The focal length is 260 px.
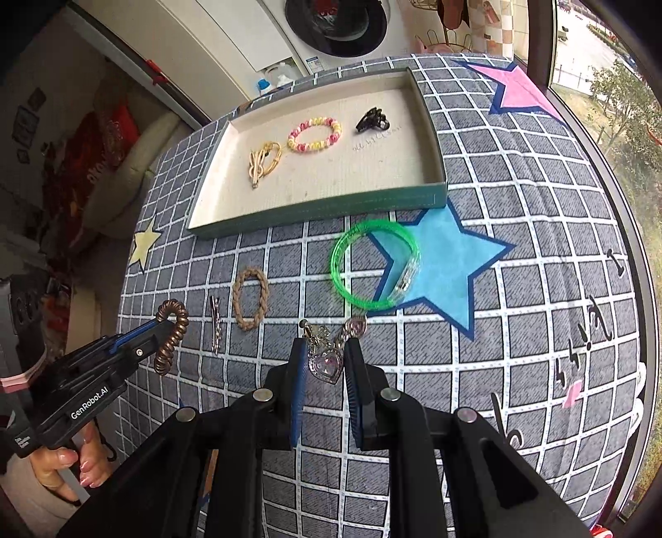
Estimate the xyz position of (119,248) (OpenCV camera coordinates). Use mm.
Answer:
(-1625, -276, 1535)

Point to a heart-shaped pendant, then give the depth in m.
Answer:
(326, 366), 0.128 m

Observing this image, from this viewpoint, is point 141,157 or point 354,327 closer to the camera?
point 354,327

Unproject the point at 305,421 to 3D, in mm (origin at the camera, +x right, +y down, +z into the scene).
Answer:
(-16, 120, 197)

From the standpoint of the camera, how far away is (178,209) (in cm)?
36.7

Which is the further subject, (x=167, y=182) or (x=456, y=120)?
(x=167, y=182)

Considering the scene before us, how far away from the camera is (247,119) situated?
33.4 centimetres

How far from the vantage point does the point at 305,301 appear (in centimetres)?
23.0

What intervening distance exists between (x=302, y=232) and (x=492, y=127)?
248 millimetres

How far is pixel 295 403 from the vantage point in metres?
0.073

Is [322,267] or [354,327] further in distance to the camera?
[322,267]

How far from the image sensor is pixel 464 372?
162 mm

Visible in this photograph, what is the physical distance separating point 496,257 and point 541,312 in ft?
0.199

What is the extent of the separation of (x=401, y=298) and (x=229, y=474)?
16.9 cm

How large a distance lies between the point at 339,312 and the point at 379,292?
38 millimetres

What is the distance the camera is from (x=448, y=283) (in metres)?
0.186

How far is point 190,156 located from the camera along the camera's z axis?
1.362 ft

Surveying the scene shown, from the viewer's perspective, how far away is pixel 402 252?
20.7 centimetres
